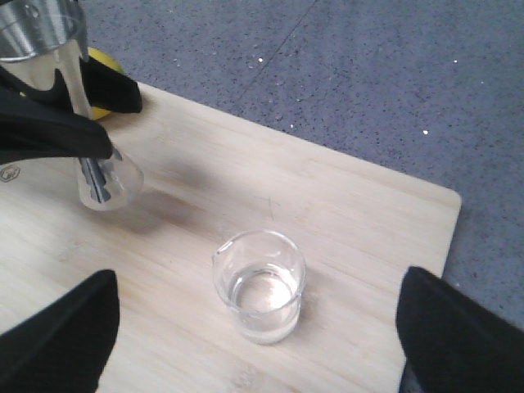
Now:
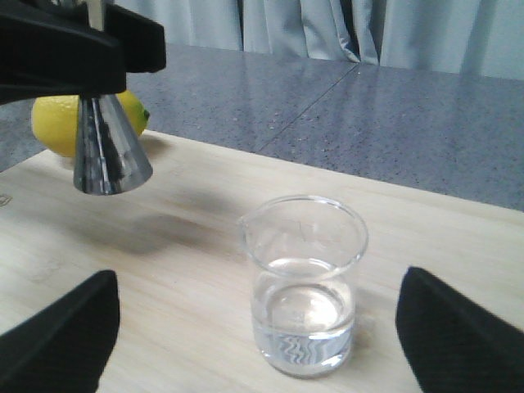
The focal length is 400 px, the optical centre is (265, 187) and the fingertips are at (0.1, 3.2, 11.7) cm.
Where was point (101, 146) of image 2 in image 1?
[93, 175]
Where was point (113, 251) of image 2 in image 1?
[117, 230]
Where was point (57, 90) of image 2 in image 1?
[51, 154]
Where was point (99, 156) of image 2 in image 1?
[94, 184]
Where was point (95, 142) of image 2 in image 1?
[89, 175]
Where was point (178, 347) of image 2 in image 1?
[176, 319]
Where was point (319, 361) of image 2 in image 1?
[275, 333]
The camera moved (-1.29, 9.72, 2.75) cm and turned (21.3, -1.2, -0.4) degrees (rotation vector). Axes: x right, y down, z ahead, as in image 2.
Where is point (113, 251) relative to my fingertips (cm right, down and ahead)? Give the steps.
Match in image 1: (117, 230)
Lens distortion: small
Corrected for the turn = (117, 230) rotated by (-21.3, 1.2, 0.4) degrees = (109, 392)
Disparity in y = 392 - 251 = 141 px
Pixels from centre = 392 - 187 = 205 px
Depth = (focal length * move down - pixels from centre * move ahead) / disparity = (400 * 9.72 - 205 * 2.75) / 141 = (3888 - 563.75) / 141 = 3324.25 / 141 = 23.6 cm
Right of the camera = (x - centre x) * depth / focal length = (113 - 265) * 23.6 / 400 = -9.0 cm
Down from the camera = (y - centre y) * depth / focal length = (251 - 187) * 23.6 / 400 = 3.8 cm
Offset = (right, down, depth) - fingertips = (-9.0, 3.8, 23.6) - (0.1, 3.2, 11.7) = (-9.1, 0.6, 11.9) cm
Between the fingers? no
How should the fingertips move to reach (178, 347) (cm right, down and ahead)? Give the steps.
Match in image 1: (176, 319)
Lens distortion: small
Corrected for the turn = (176, 319) rotated by (-21.3, 1.2, 0.4) degrees = (164, 515)
Disparity in y = 515 - 347 = 168 px
Pixels from centre = 515 - 187 = 328 px
Depth = (focal length * move down - pixels from centre * move ahead) / disparity = (400 * 9.72 - 328 * 2.75) / 168 = (3888 - 902) / 168 = 2986 / 168 = 17.8 cm
Right of the camera = (x - centre x) * depth / focal length = (178 - 265) * 17.8 / 400 = -3.9 cm
Down from the camera = (y - centre y) * depth / focal length = (347 - 187) * 17.8 / 400 = 7.1 cm
Offset = (right, down, depth) - fingertips = (-3.9, 7.1, 17.8) - (0.1, 3.2, 11.7) = (-4.0, 3.9, 6.1) cm
Between the fingers? no
